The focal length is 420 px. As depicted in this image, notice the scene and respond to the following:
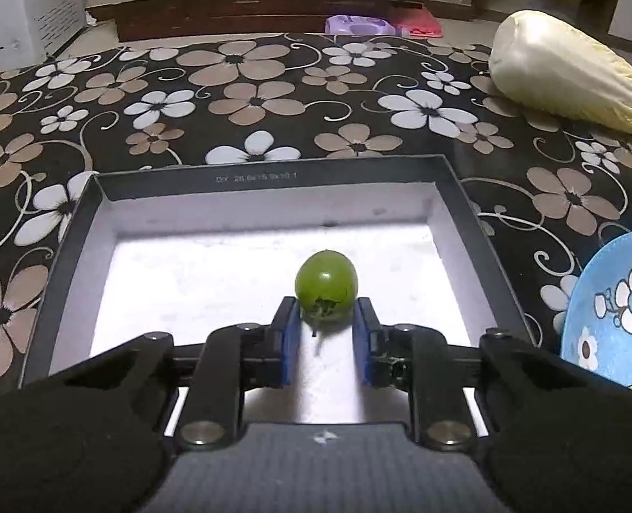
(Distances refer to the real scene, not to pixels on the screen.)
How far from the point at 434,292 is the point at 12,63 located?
1845 millimetres

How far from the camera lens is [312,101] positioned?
309 mm

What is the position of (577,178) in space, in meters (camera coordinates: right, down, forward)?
(0.194, -0.053, 0.263)

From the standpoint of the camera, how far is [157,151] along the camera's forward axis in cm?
26.3

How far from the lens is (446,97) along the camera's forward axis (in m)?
0.32

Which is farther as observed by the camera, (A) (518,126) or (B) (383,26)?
(B) (383,26)

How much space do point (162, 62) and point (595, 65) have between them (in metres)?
0.40

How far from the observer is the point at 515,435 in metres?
0.06

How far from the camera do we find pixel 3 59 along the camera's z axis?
3.984 ft

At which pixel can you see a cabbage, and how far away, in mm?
(575,82), 274 mm

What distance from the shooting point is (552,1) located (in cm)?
235.0

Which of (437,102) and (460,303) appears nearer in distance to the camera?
(460,303)

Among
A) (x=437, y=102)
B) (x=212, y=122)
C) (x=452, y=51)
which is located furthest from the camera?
(x=452, y=51)

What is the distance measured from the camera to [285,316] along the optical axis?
5.17 inches

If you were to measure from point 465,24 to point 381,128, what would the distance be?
198.1 cm

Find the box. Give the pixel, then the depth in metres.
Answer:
(468, 217), 0.174 metres

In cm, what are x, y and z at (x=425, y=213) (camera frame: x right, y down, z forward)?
(5.8, -2.2, 21.5)

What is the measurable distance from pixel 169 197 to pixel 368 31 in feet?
4.84

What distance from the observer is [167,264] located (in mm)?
198
